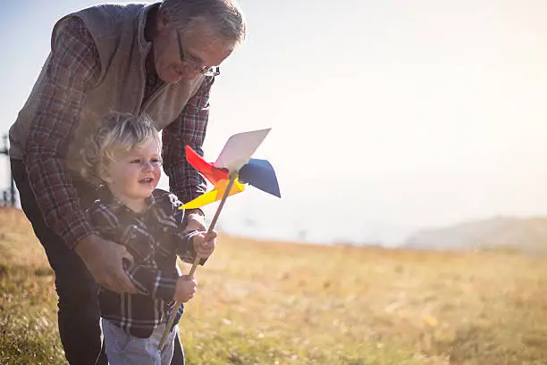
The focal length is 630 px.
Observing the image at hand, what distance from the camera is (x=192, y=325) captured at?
5.17 meters

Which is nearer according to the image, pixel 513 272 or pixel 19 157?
pixel 19 157

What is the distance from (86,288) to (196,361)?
169 cm

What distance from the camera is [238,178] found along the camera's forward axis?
2541 mm

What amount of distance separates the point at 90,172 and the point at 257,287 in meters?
5.44

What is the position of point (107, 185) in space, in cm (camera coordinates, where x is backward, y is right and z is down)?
(-258, -68, 1)

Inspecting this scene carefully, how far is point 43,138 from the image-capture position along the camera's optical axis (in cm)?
238

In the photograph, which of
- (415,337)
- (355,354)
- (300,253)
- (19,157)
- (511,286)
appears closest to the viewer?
(19,157)

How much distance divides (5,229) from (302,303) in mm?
3449

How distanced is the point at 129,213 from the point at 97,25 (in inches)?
29.8

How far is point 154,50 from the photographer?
8.48ft

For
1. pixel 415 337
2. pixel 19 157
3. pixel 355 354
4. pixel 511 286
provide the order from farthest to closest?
pixel 511 286 → pixel 415 337 → pixel 355 354 → pixel 19 157

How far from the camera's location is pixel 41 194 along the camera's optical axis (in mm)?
2354

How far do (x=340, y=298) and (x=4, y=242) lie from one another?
4081 millimetres

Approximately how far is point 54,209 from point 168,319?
2.15 feet

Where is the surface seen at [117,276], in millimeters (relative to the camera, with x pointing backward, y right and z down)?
(-2227, -549, 330)

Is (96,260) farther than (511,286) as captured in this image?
No

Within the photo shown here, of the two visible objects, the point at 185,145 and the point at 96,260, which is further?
the point at 185,145

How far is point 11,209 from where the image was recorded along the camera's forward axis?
7.88m

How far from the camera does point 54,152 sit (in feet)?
7.86

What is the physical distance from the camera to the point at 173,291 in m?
2.31

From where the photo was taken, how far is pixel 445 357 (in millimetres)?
5547

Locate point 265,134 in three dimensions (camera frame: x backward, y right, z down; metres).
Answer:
(-2.28, -0.03, -0.17)
